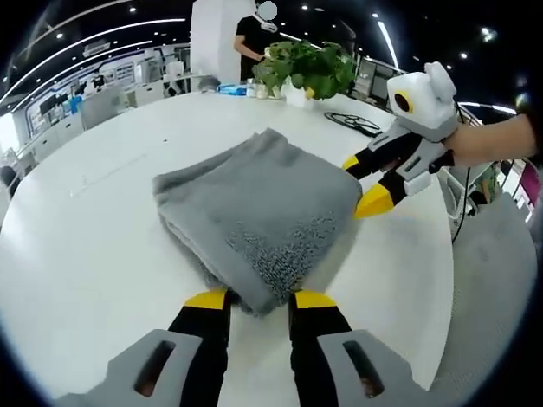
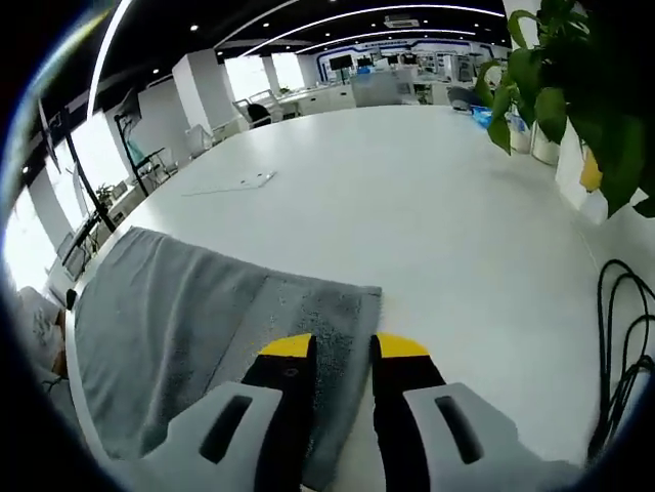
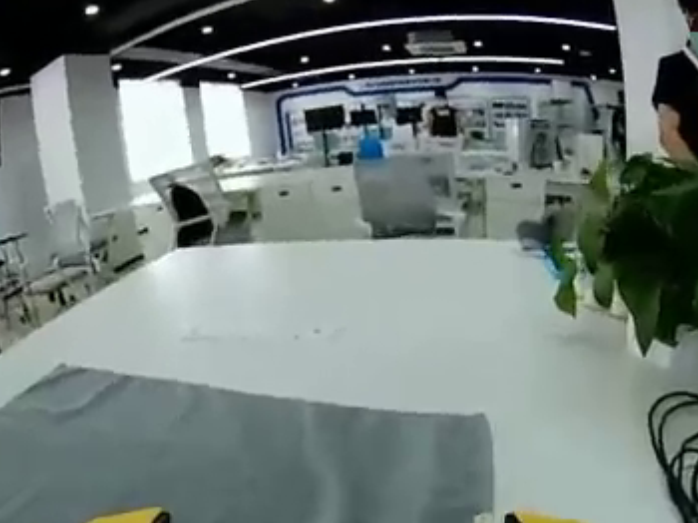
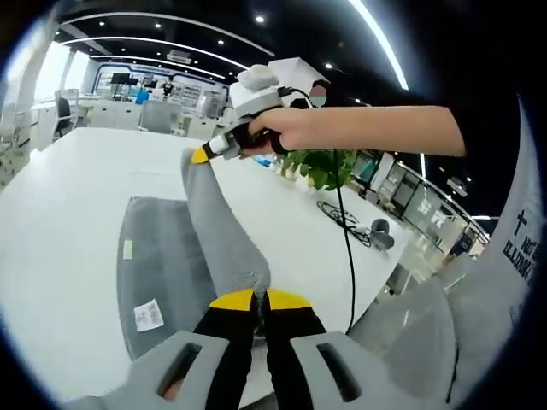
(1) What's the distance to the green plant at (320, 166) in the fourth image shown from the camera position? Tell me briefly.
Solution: Approximately 773 mm.
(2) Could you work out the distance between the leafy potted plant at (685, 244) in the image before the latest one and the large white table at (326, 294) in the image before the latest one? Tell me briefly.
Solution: Straight line: 634 mm.
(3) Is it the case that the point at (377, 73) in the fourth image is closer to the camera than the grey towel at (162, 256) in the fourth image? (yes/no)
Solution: no
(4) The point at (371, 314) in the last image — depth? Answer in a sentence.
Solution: I'd estimate 296 mm.
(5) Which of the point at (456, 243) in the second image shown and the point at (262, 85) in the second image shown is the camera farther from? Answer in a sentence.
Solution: I'd go with the point at (262, 85) in the second image shown.
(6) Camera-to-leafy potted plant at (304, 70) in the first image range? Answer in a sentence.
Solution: That's 500 mm.
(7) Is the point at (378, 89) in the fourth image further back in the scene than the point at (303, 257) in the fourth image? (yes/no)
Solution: yes
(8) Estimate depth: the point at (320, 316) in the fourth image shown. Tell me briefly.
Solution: About 268 mm.
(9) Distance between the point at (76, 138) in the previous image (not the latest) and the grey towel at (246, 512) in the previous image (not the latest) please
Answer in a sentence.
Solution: My estimate is 4677 mm.
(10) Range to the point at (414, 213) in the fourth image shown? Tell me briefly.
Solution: About 4414 mm.
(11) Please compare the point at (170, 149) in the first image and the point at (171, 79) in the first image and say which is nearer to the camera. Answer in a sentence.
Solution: That would be the point at (170, 149) in the first image.
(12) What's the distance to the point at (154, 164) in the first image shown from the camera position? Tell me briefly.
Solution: Estimated at 270 mm.
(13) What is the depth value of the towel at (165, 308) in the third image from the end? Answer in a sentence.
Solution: The camera is 172 mm from the towel at (165, 308) in the third image from the end.
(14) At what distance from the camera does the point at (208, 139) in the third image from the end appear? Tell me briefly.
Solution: Roughly 2673 mm.
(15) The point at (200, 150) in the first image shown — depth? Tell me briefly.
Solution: Estimated at 312 mm.
